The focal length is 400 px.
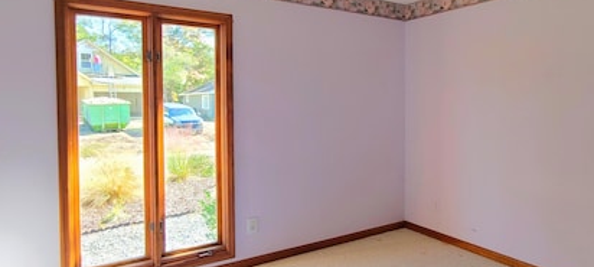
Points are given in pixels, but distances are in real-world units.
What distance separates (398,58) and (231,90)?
1.88m

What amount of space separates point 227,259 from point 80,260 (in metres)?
1.00

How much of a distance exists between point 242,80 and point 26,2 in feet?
4.67

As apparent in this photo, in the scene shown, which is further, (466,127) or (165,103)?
(466,127)

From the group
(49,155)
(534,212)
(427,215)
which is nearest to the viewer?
(49,155)

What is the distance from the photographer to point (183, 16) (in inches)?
114

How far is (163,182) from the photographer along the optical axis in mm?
2958

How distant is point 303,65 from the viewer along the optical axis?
11.2ft

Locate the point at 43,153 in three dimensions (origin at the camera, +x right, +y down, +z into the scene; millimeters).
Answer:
(-1522, 117, 2512)

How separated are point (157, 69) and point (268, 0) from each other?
105 centimetres

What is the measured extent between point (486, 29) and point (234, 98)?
7.20ft

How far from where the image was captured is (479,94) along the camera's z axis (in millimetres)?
3364

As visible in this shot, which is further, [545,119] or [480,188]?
[480,188]

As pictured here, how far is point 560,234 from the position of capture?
2844 mm

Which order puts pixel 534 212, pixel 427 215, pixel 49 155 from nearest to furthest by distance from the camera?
pixel 49 155, pixel 534 212, pixel 427 215

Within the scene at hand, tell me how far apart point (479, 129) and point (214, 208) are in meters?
2.34

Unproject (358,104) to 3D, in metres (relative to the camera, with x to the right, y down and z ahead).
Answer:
(0.60, -0.28, 3.79)

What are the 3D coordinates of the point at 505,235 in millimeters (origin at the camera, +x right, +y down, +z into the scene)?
(1733, 847, 3228)

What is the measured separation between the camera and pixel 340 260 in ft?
11.0

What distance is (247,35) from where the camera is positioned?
3143 mm

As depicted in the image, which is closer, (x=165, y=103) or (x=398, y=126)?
(x=165, y=103)

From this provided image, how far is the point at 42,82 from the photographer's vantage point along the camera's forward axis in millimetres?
2482

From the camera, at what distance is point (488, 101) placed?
3.30m
